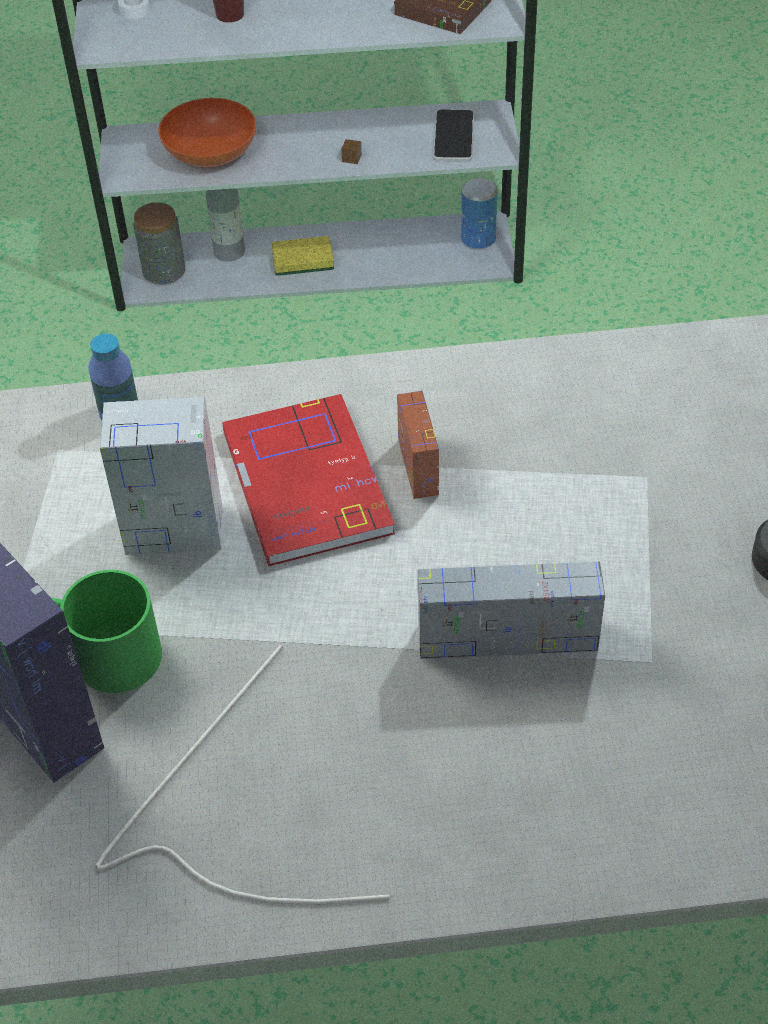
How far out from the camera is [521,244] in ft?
9.455

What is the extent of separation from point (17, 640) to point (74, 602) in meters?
0.211

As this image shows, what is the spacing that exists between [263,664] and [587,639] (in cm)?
31.2

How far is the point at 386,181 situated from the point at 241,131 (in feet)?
1.420

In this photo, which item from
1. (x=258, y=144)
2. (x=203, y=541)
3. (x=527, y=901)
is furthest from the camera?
(x=258, y=144)

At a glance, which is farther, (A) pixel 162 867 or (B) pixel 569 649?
(B) pixel 569 649

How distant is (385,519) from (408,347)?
1.260 m

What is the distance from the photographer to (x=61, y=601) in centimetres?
149.9

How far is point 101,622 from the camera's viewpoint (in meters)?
1.560

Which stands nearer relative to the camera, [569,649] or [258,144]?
[569,649]

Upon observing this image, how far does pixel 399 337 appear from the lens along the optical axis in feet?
9.409

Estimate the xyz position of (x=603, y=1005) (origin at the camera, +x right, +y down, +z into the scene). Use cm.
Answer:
(28.3, 63.7, 205.0)

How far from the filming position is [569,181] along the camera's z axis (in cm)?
314.4

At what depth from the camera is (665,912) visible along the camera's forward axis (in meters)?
1.359

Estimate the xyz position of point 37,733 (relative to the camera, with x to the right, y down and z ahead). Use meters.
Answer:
(-0.304, 0.194, 1.393)

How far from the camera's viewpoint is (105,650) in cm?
146.6

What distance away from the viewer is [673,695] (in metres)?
1.500

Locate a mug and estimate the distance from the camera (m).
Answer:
(110, 616), 1.559 m
